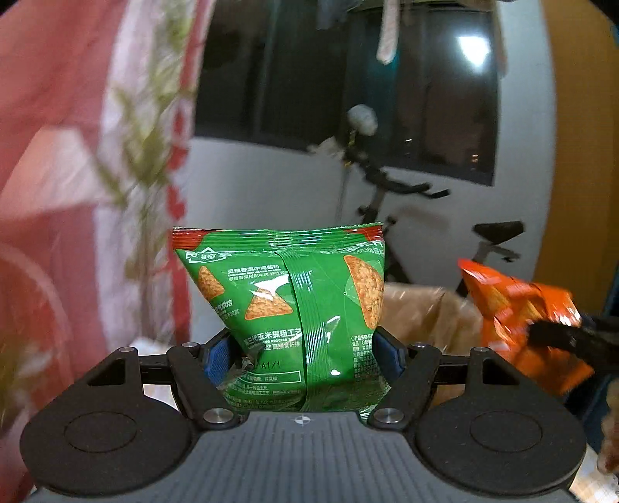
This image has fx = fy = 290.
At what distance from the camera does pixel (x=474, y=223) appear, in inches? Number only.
49.2
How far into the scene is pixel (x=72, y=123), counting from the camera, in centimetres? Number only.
28.7
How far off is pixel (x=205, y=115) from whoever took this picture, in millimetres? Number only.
1144
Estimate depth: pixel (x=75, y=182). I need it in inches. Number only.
13.0
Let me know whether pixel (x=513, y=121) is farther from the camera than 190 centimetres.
no
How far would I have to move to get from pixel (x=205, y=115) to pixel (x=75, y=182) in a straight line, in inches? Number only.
38.7
